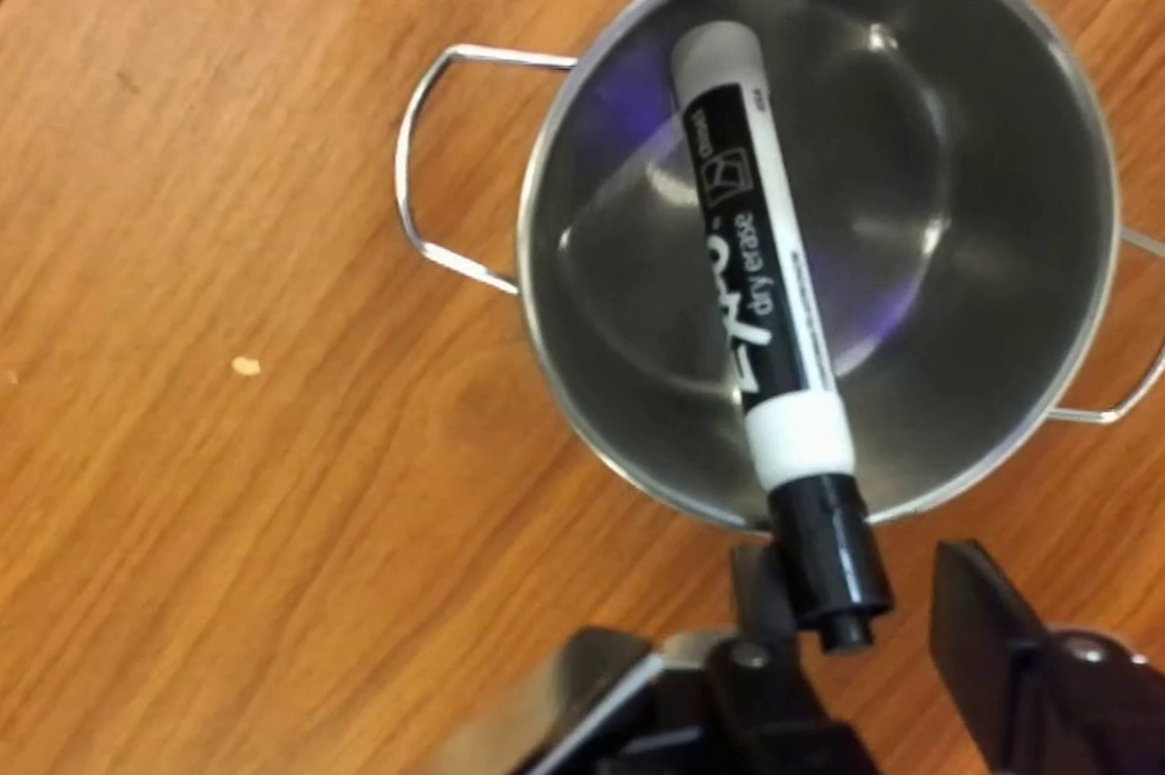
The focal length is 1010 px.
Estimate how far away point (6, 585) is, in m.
0.232
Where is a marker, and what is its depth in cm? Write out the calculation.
Position in the image: (798, 426)
Opposite edges: (731, 348), (821, 327)
Size in the image = sqrt((821 - 731)^2 + (348 - 327)^2) = 92 px
Actual size ≈ 1.5 cm
Distance = focal length * actual size / size in the image = 1010 * 1.5 / 92 = 16.5 cm
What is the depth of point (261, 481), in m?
0.230
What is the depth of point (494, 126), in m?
0.206
